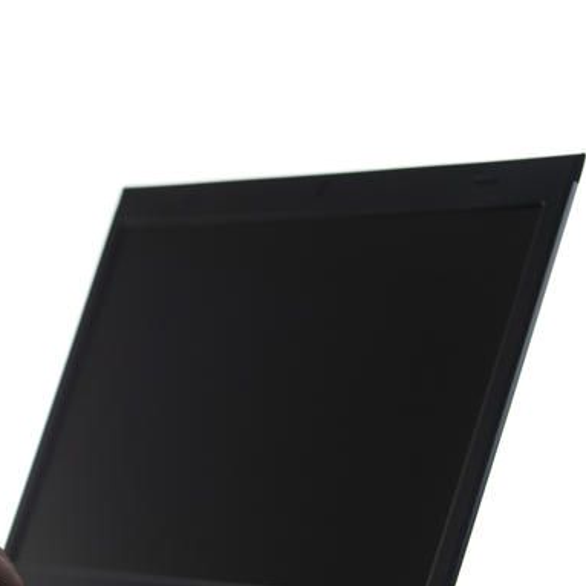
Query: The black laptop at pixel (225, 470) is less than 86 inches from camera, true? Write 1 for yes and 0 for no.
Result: 1
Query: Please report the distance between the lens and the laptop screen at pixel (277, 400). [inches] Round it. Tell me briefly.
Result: Estimated at 34 inches.
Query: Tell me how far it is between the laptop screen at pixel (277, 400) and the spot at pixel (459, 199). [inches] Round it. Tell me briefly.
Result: I'd say 4 inches.
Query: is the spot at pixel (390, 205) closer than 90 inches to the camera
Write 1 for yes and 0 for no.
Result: 1
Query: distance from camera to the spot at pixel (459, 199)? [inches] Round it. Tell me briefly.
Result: About 34 inches.
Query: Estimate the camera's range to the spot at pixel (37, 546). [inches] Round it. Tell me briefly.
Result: Roughly 37 inches from the viewpoint.
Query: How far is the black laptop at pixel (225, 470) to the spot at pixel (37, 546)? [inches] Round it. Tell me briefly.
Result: It comes to 4 inches.
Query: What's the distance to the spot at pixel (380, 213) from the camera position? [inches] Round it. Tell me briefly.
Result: The depth is 35 inches.
